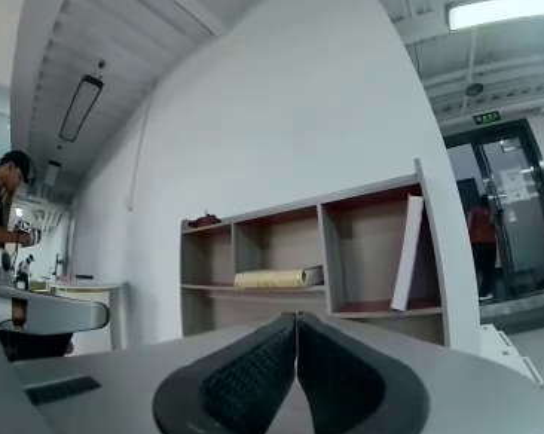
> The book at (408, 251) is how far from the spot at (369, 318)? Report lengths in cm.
27.2
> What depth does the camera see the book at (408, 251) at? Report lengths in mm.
400
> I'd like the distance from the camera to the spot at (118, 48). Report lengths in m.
1.470
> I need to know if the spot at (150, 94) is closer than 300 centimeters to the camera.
yes
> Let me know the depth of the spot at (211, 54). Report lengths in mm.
1377
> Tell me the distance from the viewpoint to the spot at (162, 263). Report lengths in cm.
122.3
